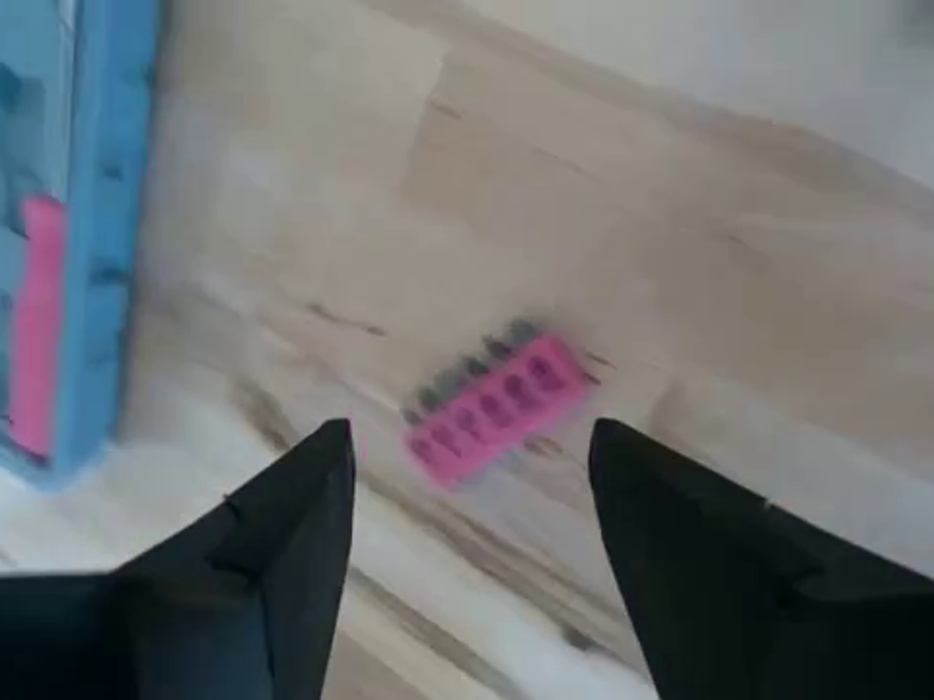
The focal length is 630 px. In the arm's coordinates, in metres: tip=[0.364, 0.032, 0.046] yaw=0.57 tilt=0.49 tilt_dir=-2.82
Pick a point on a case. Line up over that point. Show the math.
Case: at (100, 232)
Going straight down, the gripper lands at: (569, 385)
Error right in the image ≈ -0.145 m
Error up in the image ≈ 0.035 m
Image right, in the arm's axes = (cos(yaw), sin(yaw)) = (cos(0.57), sin(0.57)) = (0.842, 0.540)
Image up, in the arm's axes = (-sin(yaw), cos(yaw)) = (-0.540, 0.842)
Move = error right × image right + error up × image up = -0.145 × (0.842, 0.540) + 0.035 × (-0.540, 0.842) = (-0.141, -0.049) m
New position = tip + move = (0.364, 0.032) + (-0.141, -0.049) = (0.223, -0.017) m
Distance to move = √((-0.141)² + (-0.049)²) = 0.149 m
Lined up before moving (within 0.02 m)? 0.149 ≥ 0.02, so no
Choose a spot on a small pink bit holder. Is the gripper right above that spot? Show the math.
Small pink bit holder: at (493, 405)
Going straight down, the gripper lands at: (569, 385)
Error right in the image ≈ -0.019 m
Error up in the image ≈ -0.007 m
Image right, in the arm's axes = (cos(yaw), sin(yaw)) = (cos(0.57), sin(0.57)) = (0.842, 0.540)
Image up, in the arm's axes = (-sin(yaw), cos(yaw)) = (-0.540, 0.842)
Move = error right × image right + error up × image up = -0.019 × (0.842, 0.540) + (-0.007) × (-0.540, 0.842) = (-0.012, -0.016) m
New position = tip + move = (0.364, 0.032) + (-0.012, -0.016) = (0.352, 0.016) m
Distance to move = √((-0.012)² + (-0.016)²) = 0.02000 m
Lined up (within 0.02 m)? 0.02000 ≥ 0.02, so no
